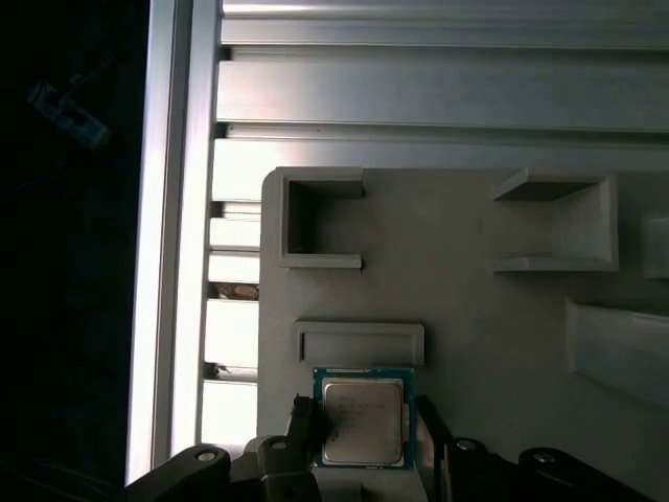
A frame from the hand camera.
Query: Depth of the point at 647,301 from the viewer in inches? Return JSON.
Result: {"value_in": 7.3}
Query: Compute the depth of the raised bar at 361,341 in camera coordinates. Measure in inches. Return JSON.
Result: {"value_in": 7.2}
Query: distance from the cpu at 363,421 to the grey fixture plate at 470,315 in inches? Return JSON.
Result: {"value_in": 2.9}
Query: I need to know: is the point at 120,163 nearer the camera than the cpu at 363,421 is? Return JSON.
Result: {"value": false}
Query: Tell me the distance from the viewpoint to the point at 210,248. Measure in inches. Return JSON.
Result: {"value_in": 8.1}
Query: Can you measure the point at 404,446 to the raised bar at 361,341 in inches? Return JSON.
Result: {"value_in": 1.9}
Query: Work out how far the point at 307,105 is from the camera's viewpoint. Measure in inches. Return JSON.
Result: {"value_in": 8.0}
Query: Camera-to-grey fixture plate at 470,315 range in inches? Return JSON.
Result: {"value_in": 7.4}
